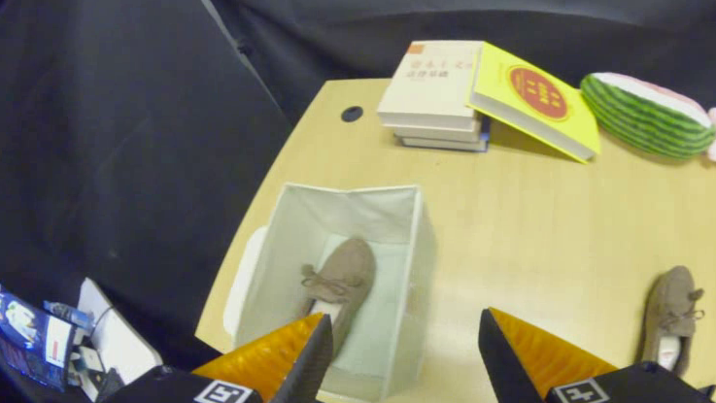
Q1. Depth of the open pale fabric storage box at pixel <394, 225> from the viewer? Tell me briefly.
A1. Approximately 0.441 m.

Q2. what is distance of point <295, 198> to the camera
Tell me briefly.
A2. That's 0.441 m.

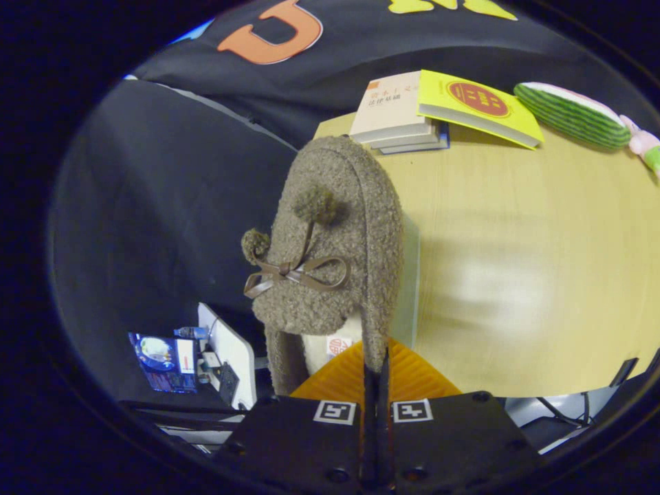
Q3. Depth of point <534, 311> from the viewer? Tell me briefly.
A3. Approximately 0.232 m.

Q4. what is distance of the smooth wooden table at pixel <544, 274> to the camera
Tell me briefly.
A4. That's 0.236 m.

